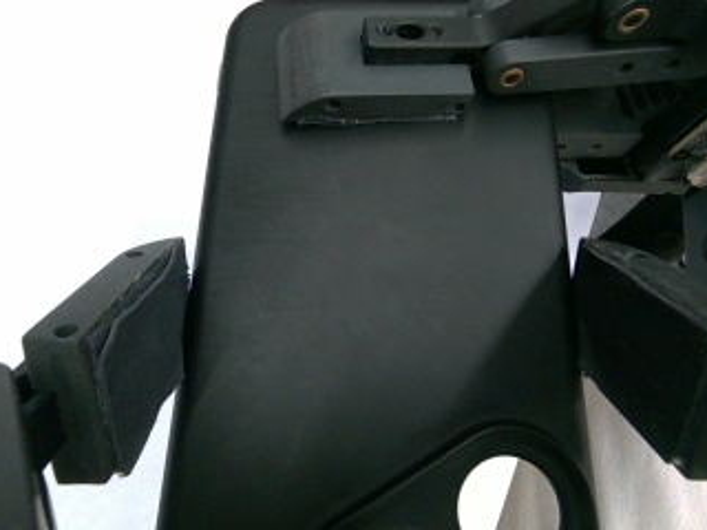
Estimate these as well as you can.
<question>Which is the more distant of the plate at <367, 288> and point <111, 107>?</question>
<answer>I'd go with point <111, 107>.</answer>
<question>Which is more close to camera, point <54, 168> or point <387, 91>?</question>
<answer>Point <387, 91>, it seems.</answer>
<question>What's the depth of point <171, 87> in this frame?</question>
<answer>It's 0.209 m away.</answer>
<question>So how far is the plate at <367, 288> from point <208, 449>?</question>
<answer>About 0.038 m apart.</answer>
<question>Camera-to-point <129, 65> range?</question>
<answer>About 0.206 m from the camera.</answer>
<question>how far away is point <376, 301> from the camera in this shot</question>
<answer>About 0.085 m from the camera.</answer>
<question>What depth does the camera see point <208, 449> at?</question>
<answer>The camera is 0.079 m from point <208, 449>.</answer>
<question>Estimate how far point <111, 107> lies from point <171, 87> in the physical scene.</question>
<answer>Looks like 0.027 m.</answer>
